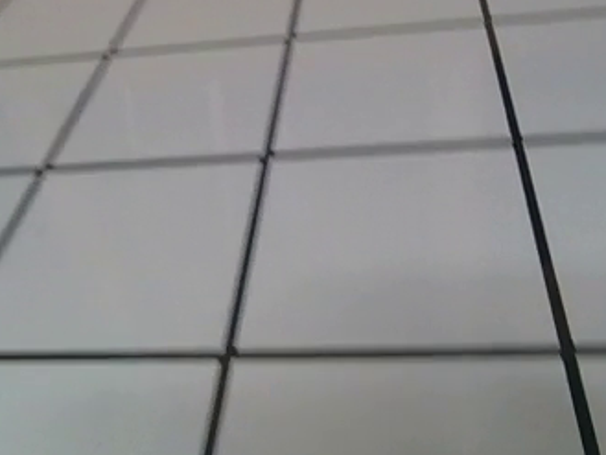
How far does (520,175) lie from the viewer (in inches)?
10.64

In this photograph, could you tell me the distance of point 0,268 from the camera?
270 millimetres

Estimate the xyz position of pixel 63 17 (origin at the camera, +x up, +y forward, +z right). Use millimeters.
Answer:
(128, 432, -146)

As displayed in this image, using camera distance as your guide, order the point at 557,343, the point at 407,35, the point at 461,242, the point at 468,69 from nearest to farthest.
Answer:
the point at 557,343 → the point at 461,242 → the point at 468,69 → the point at 407,35

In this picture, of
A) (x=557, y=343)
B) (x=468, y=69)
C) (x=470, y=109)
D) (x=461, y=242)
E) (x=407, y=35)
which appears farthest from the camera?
(x=407, y=35)

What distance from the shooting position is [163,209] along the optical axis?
0.283 m

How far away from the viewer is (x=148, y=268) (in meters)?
0.260

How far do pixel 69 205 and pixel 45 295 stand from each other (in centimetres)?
5.0

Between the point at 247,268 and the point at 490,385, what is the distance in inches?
3.54

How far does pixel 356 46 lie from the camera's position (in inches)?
14.02

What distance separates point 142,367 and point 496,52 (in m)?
0.217

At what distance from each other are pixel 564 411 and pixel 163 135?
20.2 cm

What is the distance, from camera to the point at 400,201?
268mm

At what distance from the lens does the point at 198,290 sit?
249mm

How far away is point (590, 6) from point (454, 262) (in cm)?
19.0

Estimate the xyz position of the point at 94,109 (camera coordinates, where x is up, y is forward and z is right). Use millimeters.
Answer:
(57, 346, -101)

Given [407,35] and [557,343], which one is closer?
[557,343]

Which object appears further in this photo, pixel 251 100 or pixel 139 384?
pixel 251 100

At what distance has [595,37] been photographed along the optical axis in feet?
1.094

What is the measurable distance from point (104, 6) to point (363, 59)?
184mm

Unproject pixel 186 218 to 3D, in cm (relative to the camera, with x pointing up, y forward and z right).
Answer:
(0.4, 27.7, -4.4)

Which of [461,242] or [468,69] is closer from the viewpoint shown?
[461,242]

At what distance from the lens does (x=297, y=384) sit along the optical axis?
21.6 centimetres
